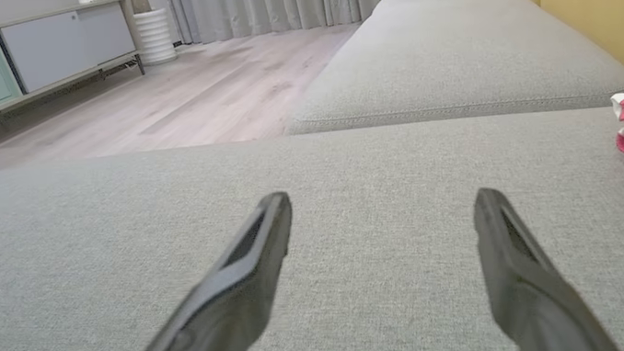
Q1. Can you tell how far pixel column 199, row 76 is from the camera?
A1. ~2811 millimeters.

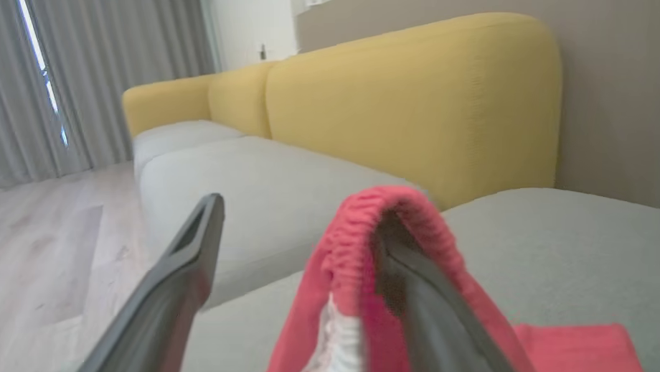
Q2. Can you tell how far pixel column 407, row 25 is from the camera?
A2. ~1186 millimeters.

